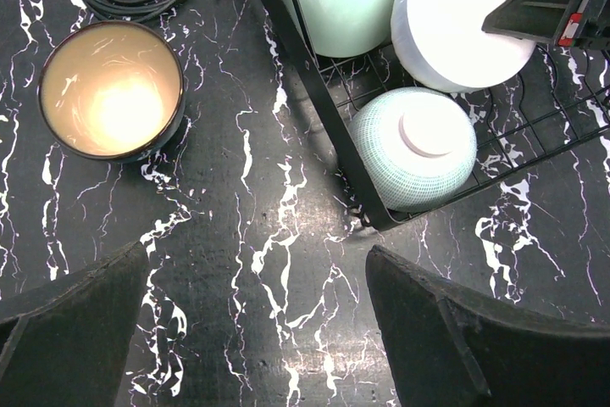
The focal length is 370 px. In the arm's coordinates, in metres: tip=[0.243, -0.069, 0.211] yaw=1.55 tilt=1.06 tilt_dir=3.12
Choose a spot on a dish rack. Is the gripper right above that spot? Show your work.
Dish rack: pixel (524, 133)
Where the gripper would land: (259, 264)
Error right in the image ≈ 0.262 m
Error up in the image ≈ 0.126 m
Image right, in the arm's axes = (cos(yaw), sin(yaw)) = (cos(1.55), sin(1.55)) = (0.021, 1.000)
Image up, in the arm's axes = (-sin(yaw), cos(yaw)) = (-1.000, 0.021)
Move = error right * image right + error up * image up = 0.262 * (0.021, 1.000) + 0.126 * (-1.000, 0.021) = (-0.120, 0.265) m
Target = tip + move = (0.243, -0.069) + (-0.120, 0.265) = (0.123, 0.196) m
Distance to move = sqrt((-0.120)^2 + 0.265^2) = 0.291 m
Lined up (within 0.02 m)? 0.291 >= 0.02, so no
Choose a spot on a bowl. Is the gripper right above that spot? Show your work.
Bowl: pixel (110, 91)
Where the gripper would land: (259, 264)
Error right in the image ≈ -0.124 m
Error up in the image ≈ 0.139 m
Image right, in the arm's axes = (cos(yaw), sin(yaw)) = (cos(1.55), sin(1.55)) = (0.021, 1.000)
Image up, in the arm's axes = (-sin(yaw), cos(yaw)) = (-1.000, 0.021)
Move = error right * image right + error up * image up = -0.124 * (0.021, 1.000) + 0.139 * (-1.000, 0.021) = (-0.142, -0.121) m
Target = tip + move = (0.243, -0.069) + (-0.142, -0.121) = (0.101, -0.190) m
Distance to move = sqrt((-0.142)^2 + (-0.121)^2) = 0.187 m
Lined up (within 0.02 m)? 0.187 >= 0.02, so no
